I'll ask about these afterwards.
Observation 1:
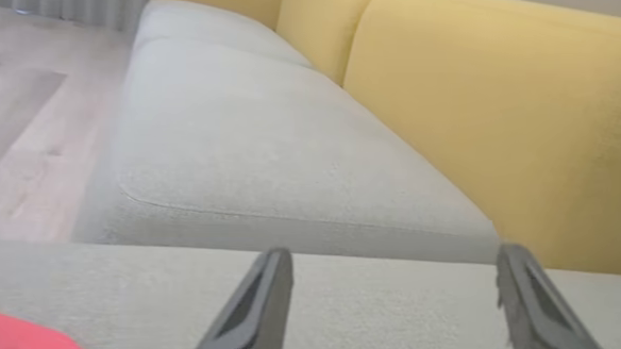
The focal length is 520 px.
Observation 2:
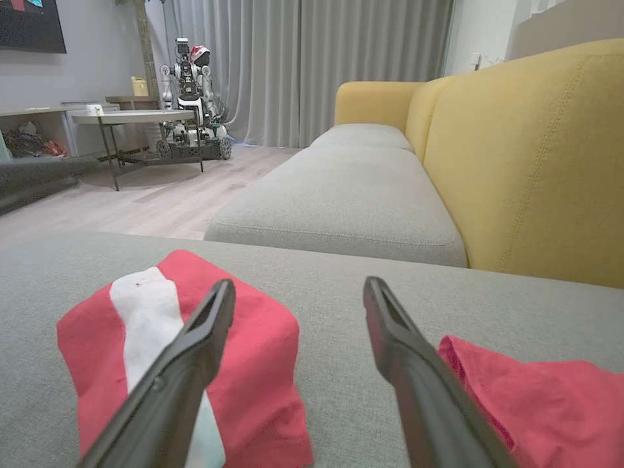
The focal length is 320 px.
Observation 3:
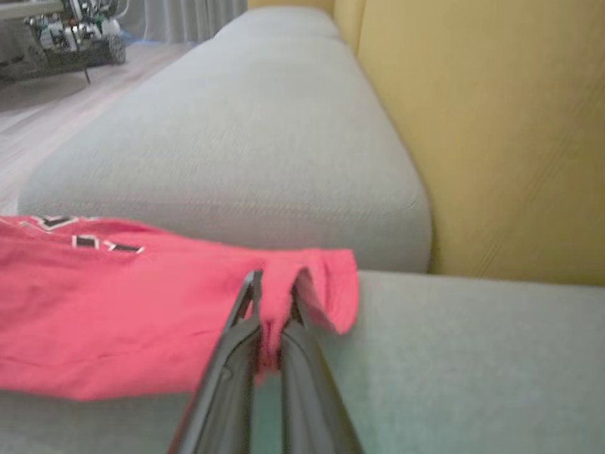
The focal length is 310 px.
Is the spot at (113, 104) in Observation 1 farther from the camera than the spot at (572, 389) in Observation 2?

Yes.

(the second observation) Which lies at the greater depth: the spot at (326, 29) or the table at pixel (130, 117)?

The spot at (326, 29).

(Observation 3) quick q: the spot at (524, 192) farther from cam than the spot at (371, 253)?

No.

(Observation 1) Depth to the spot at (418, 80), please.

1.11 meters.

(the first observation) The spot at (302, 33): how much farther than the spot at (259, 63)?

0.75 meters.

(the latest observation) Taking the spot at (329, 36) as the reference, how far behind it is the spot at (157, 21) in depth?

1.54 meters.

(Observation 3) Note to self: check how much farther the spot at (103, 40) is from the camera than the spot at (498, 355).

1.84 meters.

